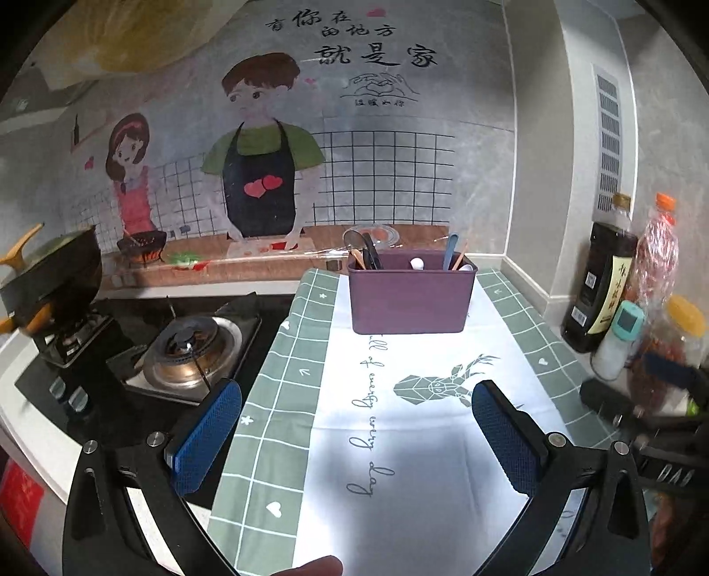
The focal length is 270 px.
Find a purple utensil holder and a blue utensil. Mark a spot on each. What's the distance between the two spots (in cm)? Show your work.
Purple utensil holder: at (397, 298), depth ≈ 38.9 cm
Blue utensil: at (451, 243), depth ≈ 38.4 cm
Difference across the image ≈ 11.8 cm
Depth difference = 38.9 - 38.4 = 0.5 cm
Distance = sqrt(difference across the image^2 + depth difference^2) = sqrt(11.8^2 + 0.5^2) = 11.8 cm
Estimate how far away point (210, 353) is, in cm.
35.0
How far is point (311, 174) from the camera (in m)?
0.50
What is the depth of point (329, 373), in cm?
35.2
